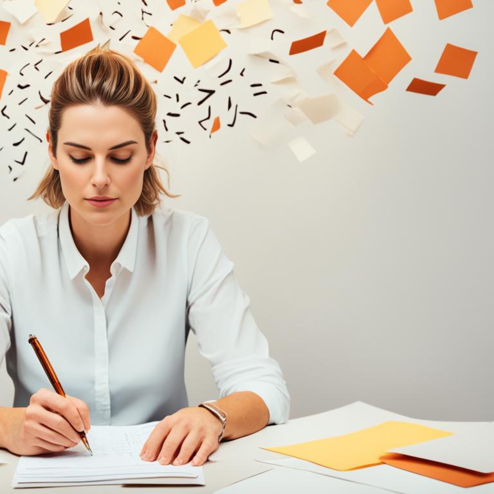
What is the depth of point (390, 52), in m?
1.729
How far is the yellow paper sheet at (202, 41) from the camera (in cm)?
175.4
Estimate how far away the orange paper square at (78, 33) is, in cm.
175.9
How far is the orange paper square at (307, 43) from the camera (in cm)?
174.6
